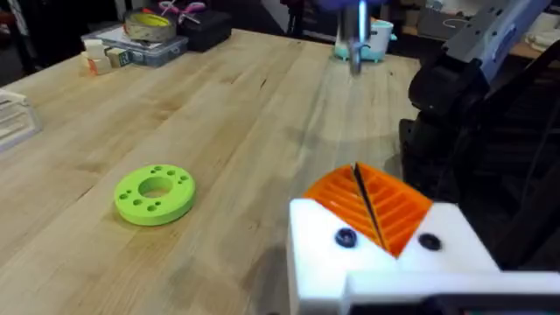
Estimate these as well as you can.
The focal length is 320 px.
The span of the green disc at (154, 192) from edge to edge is 8.5 centimetres.
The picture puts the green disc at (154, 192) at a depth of 38.4 centimetres.
